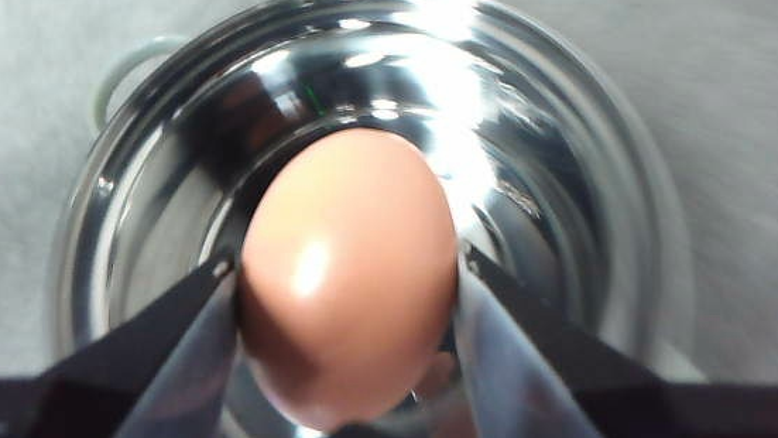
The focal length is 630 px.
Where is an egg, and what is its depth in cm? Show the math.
Pixel: (346, 270)
Edge pixels: (348, 130), (348, 421)
Size in pixels = 421 - 130 = 291 px
Actual size ~ 5.4 cm
Depth = focal length * actual size / size in pixels = 630 * 5.4 / 291 = 11.7 cm
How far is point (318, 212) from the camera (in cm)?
11.4
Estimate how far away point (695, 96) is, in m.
0.377
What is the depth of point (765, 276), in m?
0.327
